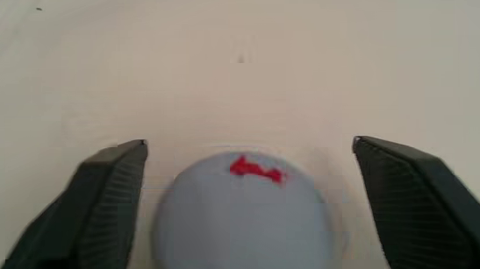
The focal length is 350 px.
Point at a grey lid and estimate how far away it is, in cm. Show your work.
Pixel: (244, 238)
Edges: (152, 249), (333, 231)
Size in pixels = sqrt((333 - 152)**2 + (249 - 231)**2) = 182 px
Physical size ~ 4.8 cm
Depth = focal length * physical size / size in pixels = 350 * 4.8 / 182 = 9.2 cm
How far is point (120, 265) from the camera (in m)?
0.073
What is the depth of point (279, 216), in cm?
8.8
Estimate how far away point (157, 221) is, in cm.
9.4
